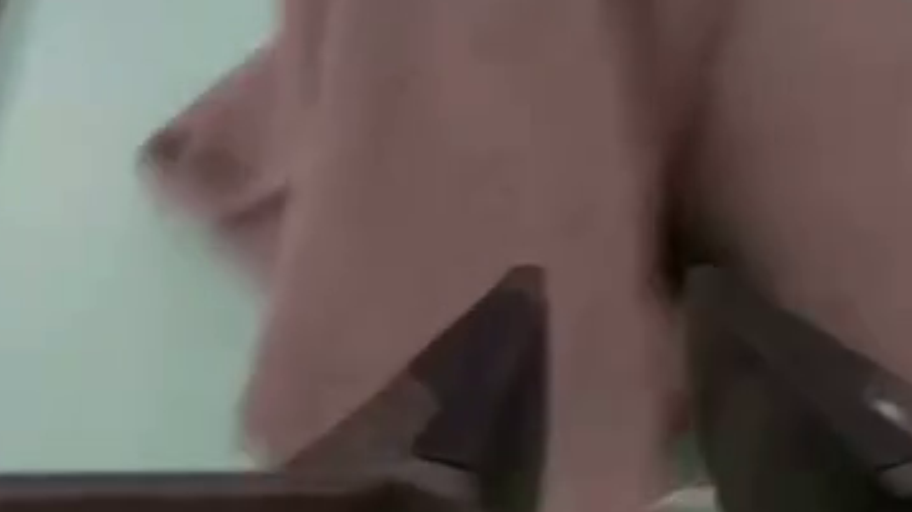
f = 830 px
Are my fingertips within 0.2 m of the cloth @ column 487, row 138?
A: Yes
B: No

A

